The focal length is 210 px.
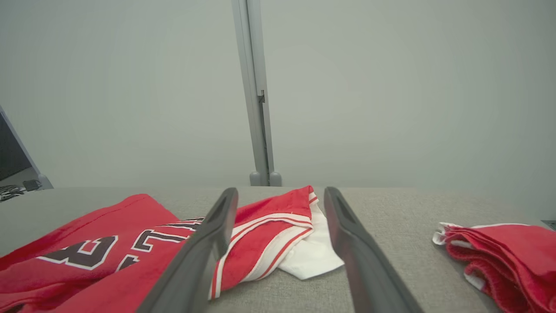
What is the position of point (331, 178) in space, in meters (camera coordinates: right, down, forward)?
(0.181, 0.014, 0.713)

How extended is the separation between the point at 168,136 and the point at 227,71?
1.016 feet

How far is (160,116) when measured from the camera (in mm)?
700

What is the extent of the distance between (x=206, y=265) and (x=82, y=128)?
99.9 cm

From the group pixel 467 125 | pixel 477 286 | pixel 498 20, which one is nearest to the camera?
pixel 477 286

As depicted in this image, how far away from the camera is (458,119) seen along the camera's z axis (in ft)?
1.856

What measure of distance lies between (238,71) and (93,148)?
647 mm

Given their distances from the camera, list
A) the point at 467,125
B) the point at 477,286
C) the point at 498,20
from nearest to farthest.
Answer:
1. the point at 477,286
2. the point at 498,20
3. the point at 467,125

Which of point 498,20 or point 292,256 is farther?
point 498,20

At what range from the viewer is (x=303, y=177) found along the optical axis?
72.8 cm

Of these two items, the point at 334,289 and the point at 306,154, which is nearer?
the point at 334,289

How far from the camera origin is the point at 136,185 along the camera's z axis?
855mm

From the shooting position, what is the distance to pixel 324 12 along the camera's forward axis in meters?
0.504

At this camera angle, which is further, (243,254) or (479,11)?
(479,11)

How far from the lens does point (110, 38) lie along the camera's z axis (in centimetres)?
60.4

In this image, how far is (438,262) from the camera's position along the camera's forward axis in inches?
8.77

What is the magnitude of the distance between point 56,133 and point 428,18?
125.5 centimetres

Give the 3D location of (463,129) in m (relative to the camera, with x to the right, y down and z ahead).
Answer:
(0.516, -0.123, 0.575)

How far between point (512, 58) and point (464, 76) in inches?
4.40

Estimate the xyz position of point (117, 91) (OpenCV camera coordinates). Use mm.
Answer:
(-513, -269, 679)

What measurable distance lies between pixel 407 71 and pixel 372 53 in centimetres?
10.2

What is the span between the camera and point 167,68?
624 millimetres

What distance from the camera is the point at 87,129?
764 mm
